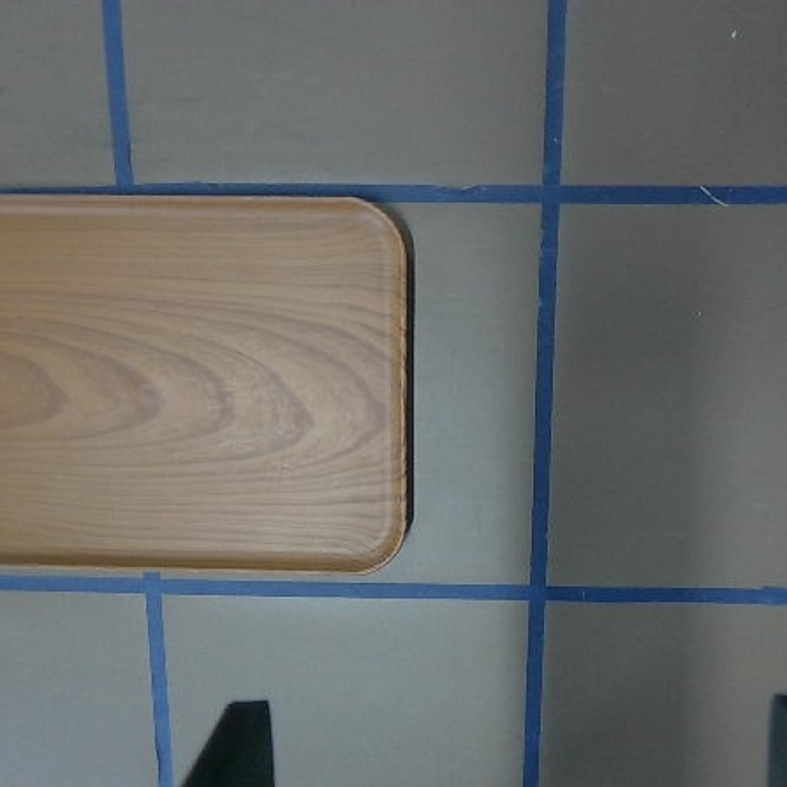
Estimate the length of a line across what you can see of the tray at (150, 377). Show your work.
True size ~ 22.2 cm
Edge pixels: (145, 567), (149, 197)
Apparent size = sqrt((149 - 145)**2 + (567 - 197)**2) = 370 px
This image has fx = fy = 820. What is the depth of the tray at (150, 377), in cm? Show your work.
Depth = focal length * true size / apparent size = 820 * 22.2 / 370 = 49.2 cm
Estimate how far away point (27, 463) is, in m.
0.498
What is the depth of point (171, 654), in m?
0.523
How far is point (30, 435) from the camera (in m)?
0.494
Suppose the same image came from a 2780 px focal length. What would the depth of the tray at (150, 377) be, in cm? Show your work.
Depth = focal length * true size / apparent size = 2780 * 22.2 / 370 = 166.8 cm
